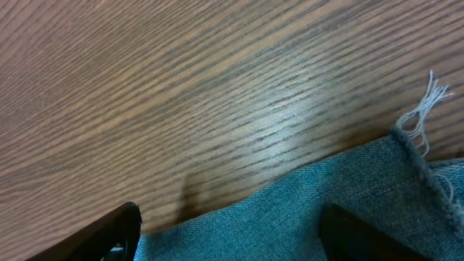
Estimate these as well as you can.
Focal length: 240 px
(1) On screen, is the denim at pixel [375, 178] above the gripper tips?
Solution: Yep.
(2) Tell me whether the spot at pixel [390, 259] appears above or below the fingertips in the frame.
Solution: Below.
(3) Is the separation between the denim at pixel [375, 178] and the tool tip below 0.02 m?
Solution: Nope.
